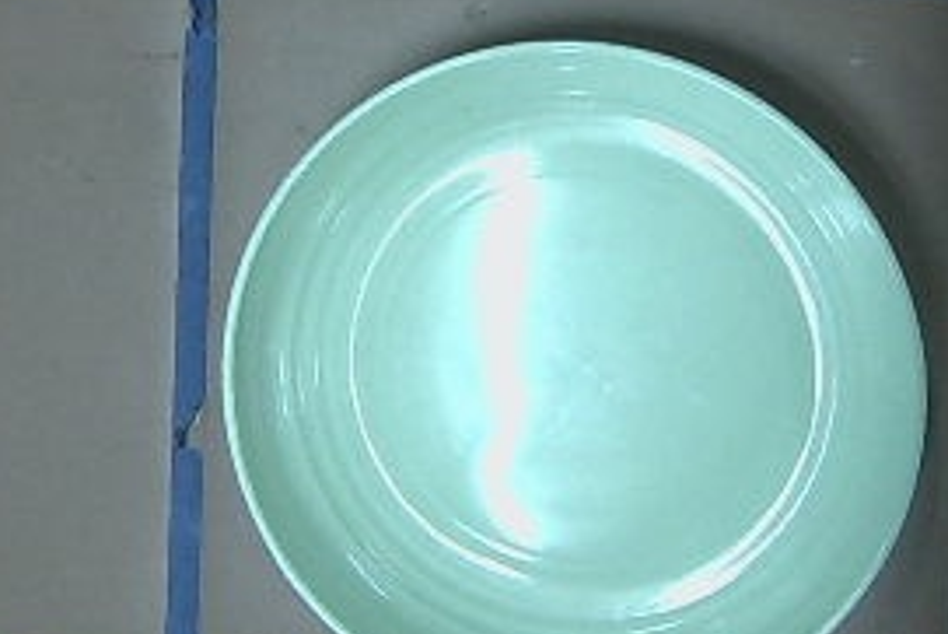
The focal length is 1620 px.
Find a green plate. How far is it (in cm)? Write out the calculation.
Position in the image: (575, 380)
Edges: (222, 387), (925, 387)
Size in pixels = 925 - 222 = 703 px
Real size: about 20.7 cm
Depth = focal length * real size / size in pixels = 1620 * 20.7 / 703 = 47.7 cm
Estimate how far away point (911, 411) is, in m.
0.470
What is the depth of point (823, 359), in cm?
47.5
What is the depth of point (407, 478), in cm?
49.4
